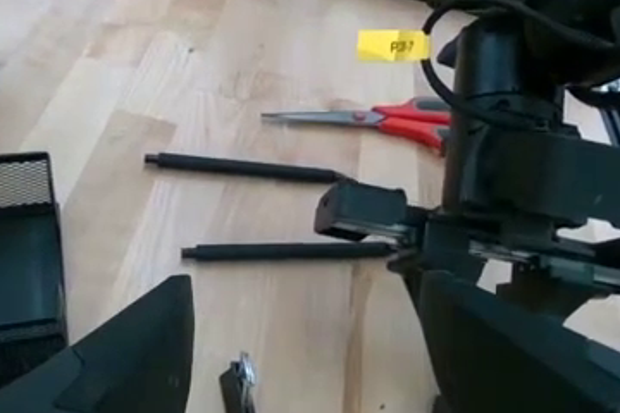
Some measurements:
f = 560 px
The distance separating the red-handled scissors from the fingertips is 0.375m.
